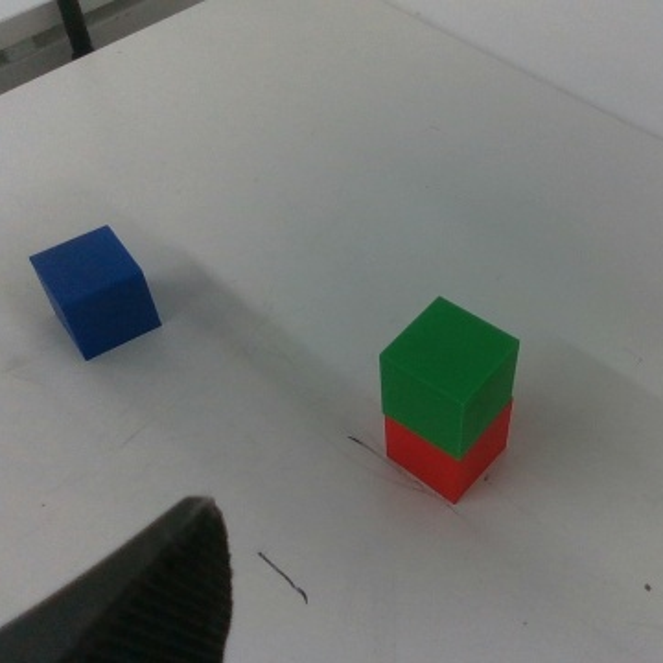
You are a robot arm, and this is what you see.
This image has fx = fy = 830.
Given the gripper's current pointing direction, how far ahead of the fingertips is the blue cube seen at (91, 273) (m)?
0.365 metres.
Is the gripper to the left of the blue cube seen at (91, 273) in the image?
No.
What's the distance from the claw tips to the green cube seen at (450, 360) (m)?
0.270 metres.
